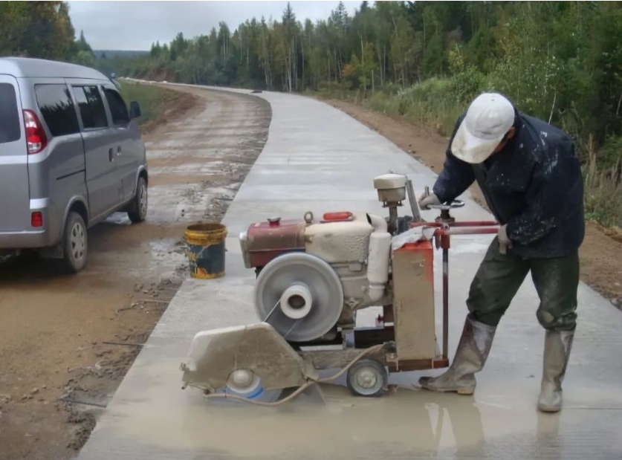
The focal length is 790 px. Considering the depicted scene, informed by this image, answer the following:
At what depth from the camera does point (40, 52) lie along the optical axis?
1505 inches

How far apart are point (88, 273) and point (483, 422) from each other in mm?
4304

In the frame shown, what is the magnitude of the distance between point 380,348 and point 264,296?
28.3 inches

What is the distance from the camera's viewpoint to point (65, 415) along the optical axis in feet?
14.5

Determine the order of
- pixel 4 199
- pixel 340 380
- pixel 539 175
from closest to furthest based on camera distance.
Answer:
pixel 539 175 < pixel 340 380 < pixel 4 199

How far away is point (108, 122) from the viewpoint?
826 cm

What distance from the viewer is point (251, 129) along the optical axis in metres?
24.5

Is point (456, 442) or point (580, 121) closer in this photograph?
point (456, 442)

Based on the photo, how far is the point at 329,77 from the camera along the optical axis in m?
72.6

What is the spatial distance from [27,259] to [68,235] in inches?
45.6

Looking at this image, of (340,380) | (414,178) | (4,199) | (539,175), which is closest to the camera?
(539,175)

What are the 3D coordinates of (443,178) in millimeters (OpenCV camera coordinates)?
(755, -293, 4500)

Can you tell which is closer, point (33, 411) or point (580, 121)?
point (33, 411)

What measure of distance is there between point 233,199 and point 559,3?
1196 centimetres

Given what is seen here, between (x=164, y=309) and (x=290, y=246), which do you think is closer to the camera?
(x=290, y=246)

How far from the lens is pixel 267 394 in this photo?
4.55m

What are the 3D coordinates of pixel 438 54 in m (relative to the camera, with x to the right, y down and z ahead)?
(7.92, -10.93, 49.12)

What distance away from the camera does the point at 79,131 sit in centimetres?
728

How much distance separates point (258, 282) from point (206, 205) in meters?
6.42

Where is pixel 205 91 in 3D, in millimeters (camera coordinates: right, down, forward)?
(-7871, -10365, 58781)

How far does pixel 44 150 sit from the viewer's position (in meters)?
6.37

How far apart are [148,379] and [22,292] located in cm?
237

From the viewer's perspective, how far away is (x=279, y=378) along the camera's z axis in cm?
433
